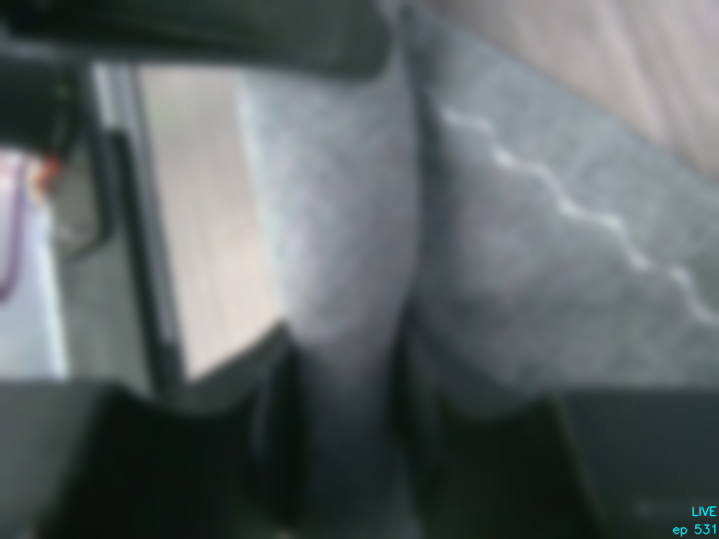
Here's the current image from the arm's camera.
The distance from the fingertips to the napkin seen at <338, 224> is 1.8 in.
